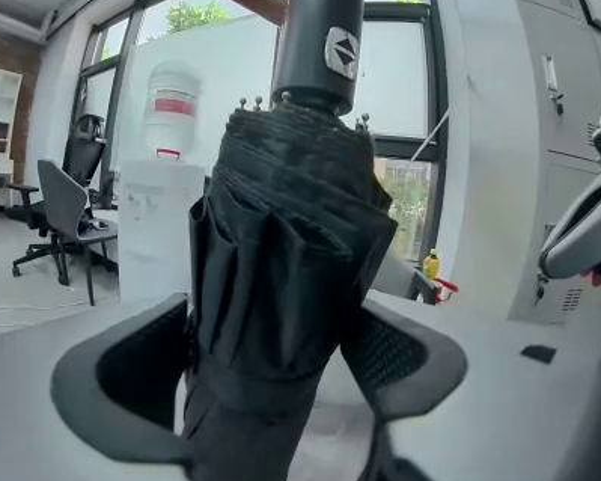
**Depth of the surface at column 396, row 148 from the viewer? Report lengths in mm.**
1112 millimetres.

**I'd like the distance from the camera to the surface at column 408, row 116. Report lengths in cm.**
106.5 centimetres.

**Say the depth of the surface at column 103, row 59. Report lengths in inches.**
58.0 inches.

